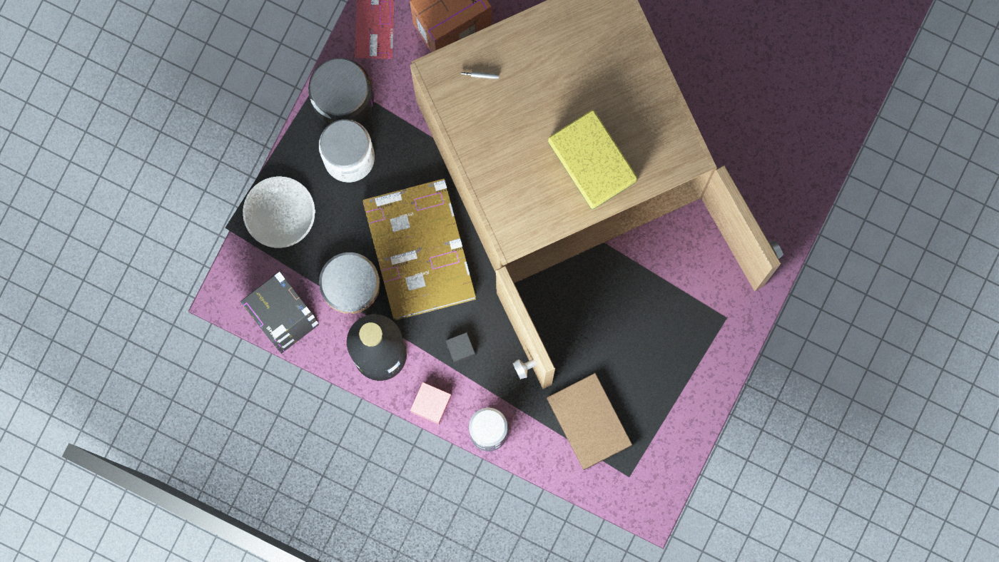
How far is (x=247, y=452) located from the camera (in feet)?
15.968

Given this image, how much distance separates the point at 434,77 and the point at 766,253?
1.645 feet

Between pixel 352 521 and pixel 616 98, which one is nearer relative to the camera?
pixel 616 98

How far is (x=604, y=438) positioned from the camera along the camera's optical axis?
4212 millimetres

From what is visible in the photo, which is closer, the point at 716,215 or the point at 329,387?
the point at 716,215

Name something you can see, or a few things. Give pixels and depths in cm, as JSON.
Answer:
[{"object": "bowl", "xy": [278, 212], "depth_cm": 427.2}, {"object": "bottle", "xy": [377, 347], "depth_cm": 399.9}]

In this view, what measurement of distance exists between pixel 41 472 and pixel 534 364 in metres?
1.113

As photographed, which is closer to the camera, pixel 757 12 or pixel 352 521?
pixel 757 12

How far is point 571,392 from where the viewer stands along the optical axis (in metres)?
4.219

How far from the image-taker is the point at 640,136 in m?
4.002

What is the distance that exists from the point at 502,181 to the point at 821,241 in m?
1.050

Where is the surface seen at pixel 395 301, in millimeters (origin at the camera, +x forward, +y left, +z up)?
(4231, 146, -29)

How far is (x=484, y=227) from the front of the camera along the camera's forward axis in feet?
13.107

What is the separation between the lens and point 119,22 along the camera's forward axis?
494.8 cm

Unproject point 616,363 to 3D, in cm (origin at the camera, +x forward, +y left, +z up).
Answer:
(425.1, -16.5, -11.7)

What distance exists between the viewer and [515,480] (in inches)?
191.38

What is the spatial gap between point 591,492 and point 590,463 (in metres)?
0.048

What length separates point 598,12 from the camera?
13.194 ft
